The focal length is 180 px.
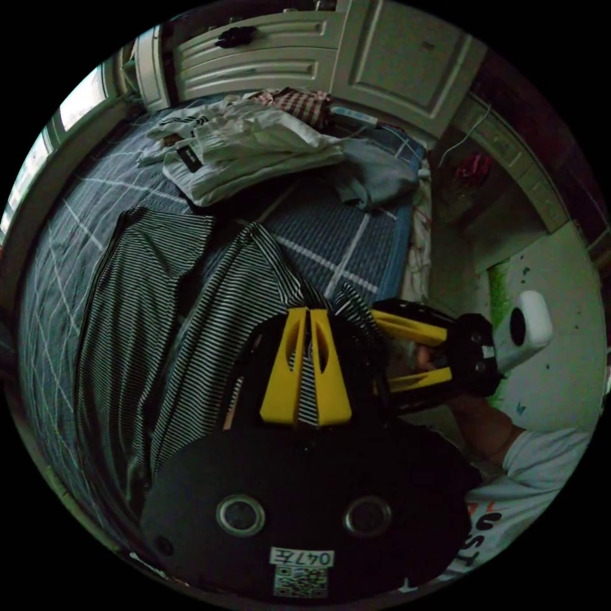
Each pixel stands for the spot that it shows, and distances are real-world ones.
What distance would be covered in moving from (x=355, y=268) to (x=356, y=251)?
0.180ft

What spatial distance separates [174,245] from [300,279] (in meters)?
0.367

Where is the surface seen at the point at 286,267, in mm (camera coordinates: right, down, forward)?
(-51, -101, 406)

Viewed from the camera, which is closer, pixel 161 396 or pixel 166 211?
pixel 161 396

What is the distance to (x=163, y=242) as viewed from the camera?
39.3cm

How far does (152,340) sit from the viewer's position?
1.091 feet

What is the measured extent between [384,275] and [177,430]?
0.627m

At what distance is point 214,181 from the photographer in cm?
34.1

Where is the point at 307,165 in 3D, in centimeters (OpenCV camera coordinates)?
(-0.1, -42.5, 42.2)

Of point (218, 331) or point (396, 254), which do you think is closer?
point (218, 331)

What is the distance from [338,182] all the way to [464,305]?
1804 millimetres

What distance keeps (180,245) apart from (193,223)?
0.240ft

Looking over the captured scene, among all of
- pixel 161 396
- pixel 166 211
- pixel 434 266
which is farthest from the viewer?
pixel 434 266

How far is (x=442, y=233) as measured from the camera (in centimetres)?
161.1

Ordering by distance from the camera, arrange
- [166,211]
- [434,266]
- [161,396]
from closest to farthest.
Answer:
[161,396]
[166,211]
[434,266]

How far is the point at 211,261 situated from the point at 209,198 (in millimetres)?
163

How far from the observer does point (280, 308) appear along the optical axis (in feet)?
1.267

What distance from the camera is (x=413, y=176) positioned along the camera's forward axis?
0.534 m

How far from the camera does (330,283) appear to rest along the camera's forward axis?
0.416m

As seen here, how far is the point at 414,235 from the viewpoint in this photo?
1.693ft

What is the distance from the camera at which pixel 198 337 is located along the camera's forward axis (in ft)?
1.129

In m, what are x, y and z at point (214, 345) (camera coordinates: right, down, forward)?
(-0.196, 0.073, 0.344)
